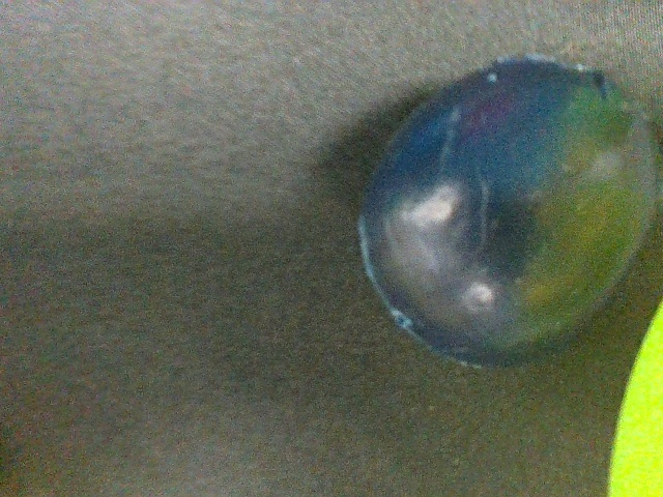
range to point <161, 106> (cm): 12.4
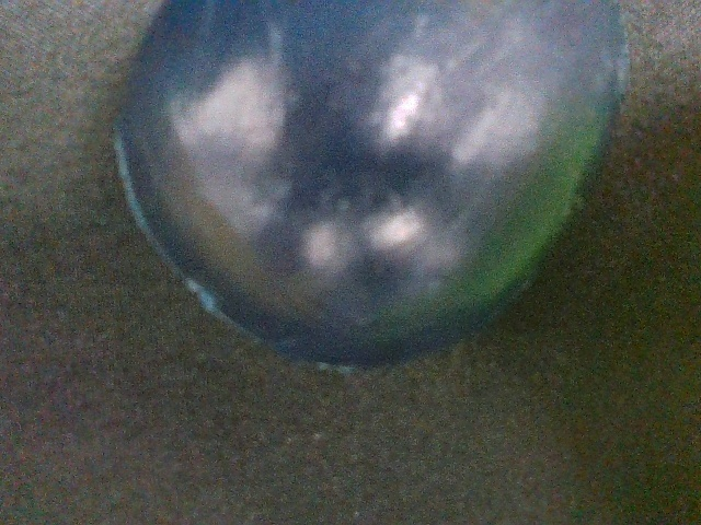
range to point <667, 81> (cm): 8.6
